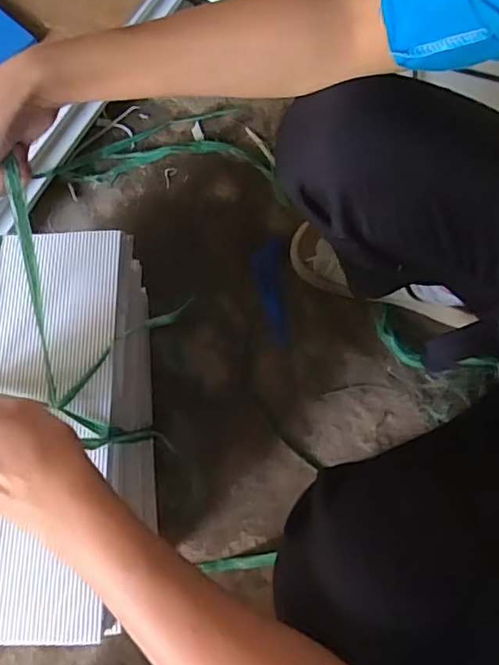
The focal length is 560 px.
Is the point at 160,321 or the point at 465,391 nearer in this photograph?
the point at 160,321

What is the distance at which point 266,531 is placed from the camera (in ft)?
2.146

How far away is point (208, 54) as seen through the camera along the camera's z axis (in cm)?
31.5

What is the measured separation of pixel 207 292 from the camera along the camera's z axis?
27.35 inches

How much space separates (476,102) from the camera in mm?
407

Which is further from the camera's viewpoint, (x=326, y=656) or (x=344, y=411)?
(x=344, y=411)

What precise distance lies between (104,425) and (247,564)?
0.285 m

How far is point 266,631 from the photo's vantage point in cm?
30.1

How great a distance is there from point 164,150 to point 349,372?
14.25 inches

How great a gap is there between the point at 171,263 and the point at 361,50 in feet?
1.378

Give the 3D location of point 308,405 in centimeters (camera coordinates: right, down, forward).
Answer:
(6.6, 7.7, 68.0)

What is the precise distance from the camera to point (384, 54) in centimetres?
32.3

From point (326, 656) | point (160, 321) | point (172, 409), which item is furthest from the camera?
point (172, 409)

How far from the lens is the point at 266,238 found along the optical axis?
2.331 feet

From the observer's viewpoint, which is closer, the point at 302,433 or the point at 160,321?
the point at 160,321

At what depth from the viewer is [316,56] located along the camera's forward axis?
1.055 ft

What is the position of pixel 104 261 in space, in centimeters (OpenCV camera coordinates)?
(-11.9, -6.0, 45.6)

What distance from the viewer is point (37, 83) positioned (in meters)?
0.296

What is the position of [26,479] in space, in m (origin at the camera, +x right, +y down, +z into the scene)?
(-0.124, 0.078, 0.332)

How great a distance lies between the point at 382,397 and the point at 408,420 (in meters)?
0.036

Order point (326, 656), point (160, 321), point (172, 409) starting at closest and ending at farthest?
1. point (326, 656)
2. point (160, 321)
3. point (172, 409)

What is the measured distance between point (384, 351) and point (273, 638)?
436mm

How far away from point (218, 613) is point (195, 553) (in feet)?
1.205
